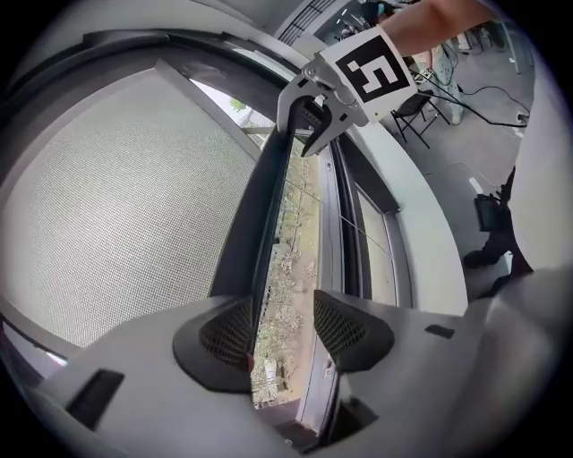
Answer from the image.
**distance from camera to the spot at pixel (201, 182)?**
35.4 centimeters

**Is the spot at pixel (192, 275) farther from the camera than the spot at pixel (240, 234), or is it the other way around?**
the spot at pixel (192, 275)

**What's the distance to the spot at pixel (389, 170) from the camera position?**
92.1 centimeters

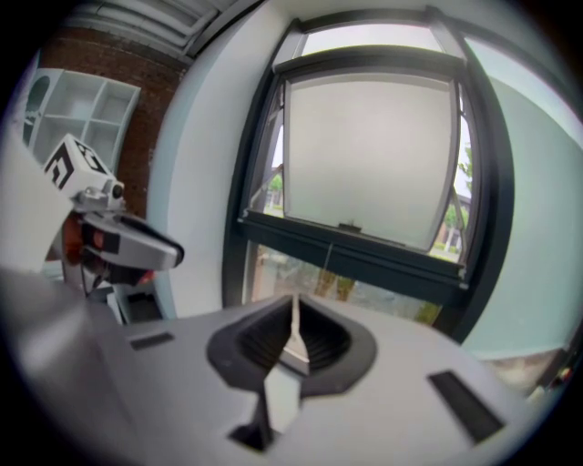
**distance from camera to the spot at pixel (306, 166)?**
69.6 centimeters

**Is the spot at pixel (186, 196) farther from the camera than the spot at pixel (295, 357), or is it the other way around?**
the spot at pixel (295, 357)

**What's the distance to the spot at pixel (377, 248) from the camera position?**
33.6 centimeters

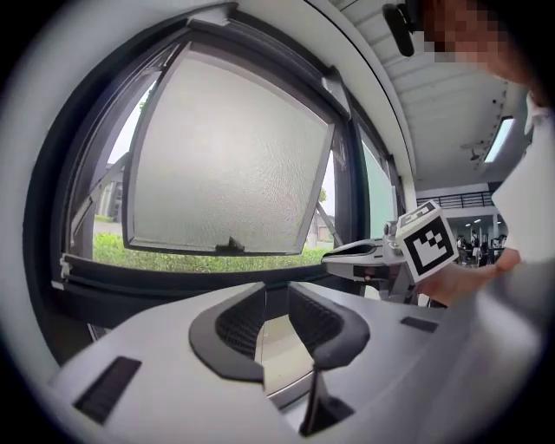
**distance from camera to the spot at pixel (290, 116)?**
51.3 centimeters

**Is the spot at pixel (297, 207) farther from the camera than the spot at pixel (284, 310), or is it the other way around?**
the spot at pixel (297, 207)

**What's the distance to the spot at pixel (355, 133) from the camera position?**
54.3 centimeters

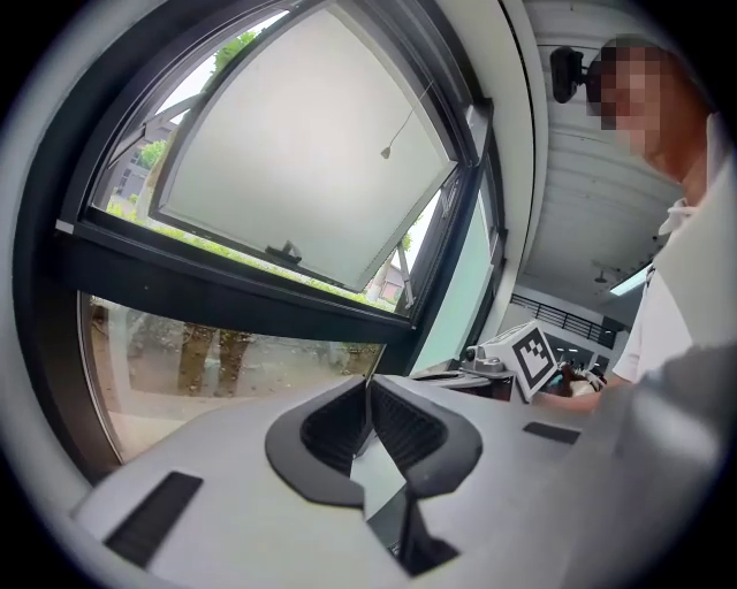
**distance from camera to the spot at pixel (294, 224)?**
51.5 centimeters

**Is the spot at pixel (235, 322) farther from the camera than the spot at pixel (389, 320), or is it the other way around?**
the spot at pixel (389, 320)

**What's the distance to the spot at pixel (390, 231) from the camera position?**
74.7 centimeters

